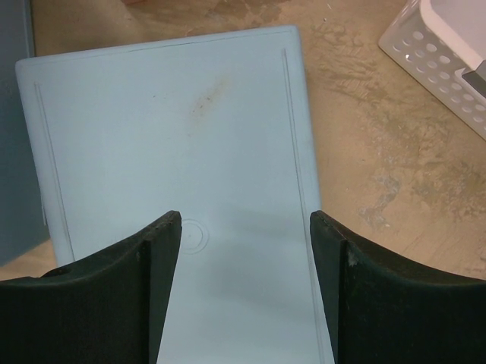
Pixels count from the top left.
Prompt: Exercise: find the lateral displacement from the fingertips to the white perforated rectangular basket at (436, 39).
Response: 14.4 centimeters to the right

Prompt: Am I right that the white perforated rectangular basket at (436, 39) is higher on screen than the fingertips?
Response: yes

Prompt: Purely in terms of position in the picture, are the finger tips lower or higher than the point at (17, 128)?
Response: lower

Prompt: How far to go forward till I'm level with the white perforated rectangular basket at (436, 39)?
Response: 14.4 centimeters

